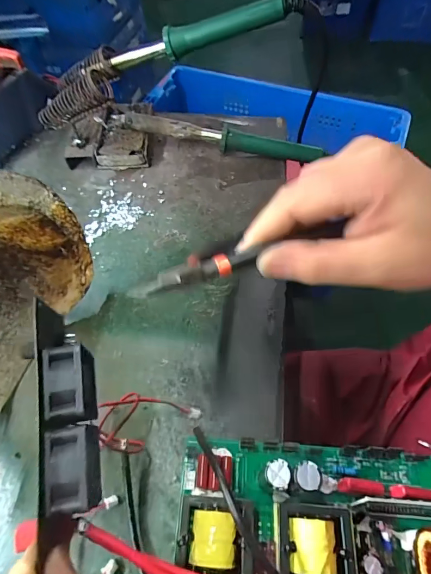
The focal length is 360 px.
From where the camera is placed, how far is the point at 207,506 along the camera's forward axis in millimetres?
223

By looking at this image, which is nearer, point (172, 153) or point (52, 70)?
point (172, 153)

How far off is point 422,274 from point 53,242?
0.844 feet

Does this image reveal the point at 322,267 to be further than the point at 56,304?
No

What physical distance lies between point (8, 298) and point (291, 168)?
35.2cm

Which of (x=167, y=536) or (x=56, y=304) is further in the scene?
(x=56, y=304)

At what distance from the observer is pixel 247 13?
35.9cm

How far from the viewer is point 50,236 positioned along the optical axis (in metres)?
0.28

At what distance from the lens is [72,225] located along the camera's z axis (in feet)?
0.93

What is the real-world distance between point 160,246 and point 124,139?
167 mm

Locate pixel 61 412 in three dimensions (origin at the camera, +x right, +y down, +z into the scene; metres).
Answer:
(-0.080, 0.065, 0.185)

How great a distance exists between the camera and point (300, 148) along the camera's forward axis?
44.1 centimetres

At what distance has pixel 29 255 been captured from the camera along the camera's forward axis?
290mm

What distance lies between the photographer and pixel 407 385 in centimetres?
39.5

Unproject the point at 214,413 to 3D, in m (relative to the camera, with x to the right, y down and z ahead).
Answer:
(-0.001, 0.103, 0.288)

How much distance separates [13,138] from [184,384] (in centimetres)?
41.5

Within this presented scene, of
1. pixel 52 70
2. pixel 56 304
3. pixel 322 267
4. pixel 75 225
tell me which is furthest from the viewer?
pixel 52 70

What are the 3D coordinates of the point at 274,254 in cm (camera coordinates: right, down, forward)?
(3.2, -1.8, 19.5)

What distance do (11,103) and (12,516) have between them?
46.2cm

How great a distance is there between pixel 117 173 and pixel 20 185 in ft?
0.81

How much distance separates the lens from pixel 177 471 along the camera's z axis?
0.27 meters

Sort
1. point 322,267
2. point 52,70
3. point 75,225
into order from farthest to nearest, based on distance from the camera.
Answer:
point 52,70, point 75,225, point 322,267

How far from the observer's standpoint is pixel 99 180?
44.5 cm
